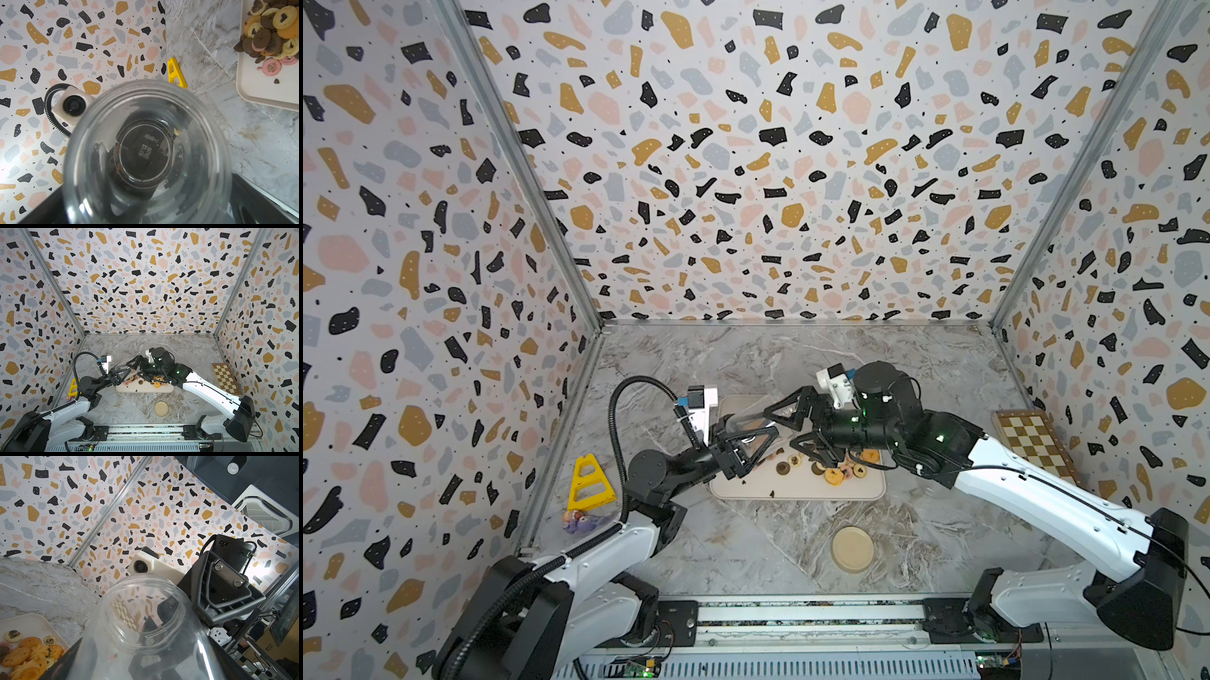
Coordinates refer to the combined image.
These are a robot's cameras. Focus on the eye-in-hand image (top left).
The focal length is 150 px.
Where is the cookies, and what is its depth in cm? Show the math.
Location: (286, 23)
Opposite edges: (277, 10), (292, 24)
Size in the image = √((292 − 277)² + (24 − 10)²) = 21 px
Physical size ≈ 3.0 cm
Depth = focal length × physical size / size in the image = 150 × 3.0 / 21 = 21.4 cm
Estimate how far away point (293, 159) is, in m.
0.265
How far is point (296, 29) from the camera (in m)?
0.218
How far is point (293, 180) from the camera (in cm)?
26.9
